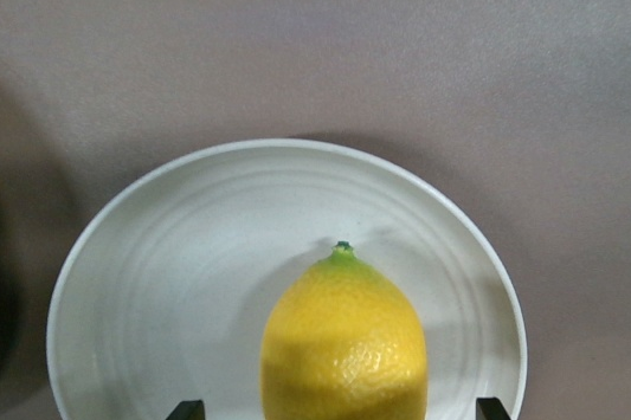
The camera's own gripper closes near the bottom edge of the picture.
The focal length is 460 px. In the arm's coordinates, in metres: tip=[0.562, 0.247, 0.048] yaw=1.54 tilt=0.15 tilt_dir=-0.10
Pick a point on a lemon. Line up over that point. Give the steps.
Lemon: at (343, 367)
Where the gripper would land: (341, 405)
Gap right in the picture ~ 0.002 m
Gap up in the picture ~ 0.021 m
Picture right, in the arm's axes = (cos(yaw), sin(yaw)) = (cos(1.54), sin(1.54)) = (0.031, 1.000)
Picture up, in the arm's axes = (-sin(yaw), cos(yaw)) = (-1.000, 0.031)
Move = gap right * picture right + gap up * picture up = 0.002 * (0.031, 1.000) + 0.021 * (-1.000, 0.031) = (-0.021, 0.003) m
New position = tip + move = (0.562, 0.247) + (-0.021, 0.003) = (0.541, 0.250) m
Distance to move = sqrt((-0.021)**2 + 0.003**2) = 0.021 m
Lined up before the move (within 0.02 m)? 0.021 >= 0.02, so no
